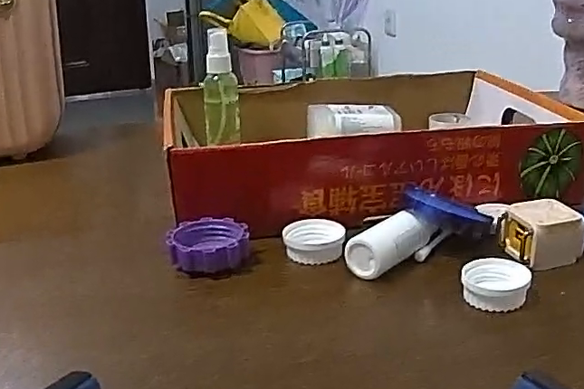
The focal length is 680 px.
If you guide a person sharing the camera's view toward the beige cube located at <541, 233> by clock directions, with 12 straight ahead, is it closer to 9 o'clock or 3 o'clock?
3 o'clock.

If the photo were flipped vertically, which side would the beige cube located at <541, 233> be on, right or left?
Right.

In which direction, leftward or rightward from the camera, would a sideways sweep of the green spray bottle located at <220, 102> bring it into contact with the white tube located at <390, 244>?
Rightward.

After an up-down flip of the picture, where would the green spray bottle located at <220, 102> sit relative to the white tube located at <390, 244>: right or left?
Left.

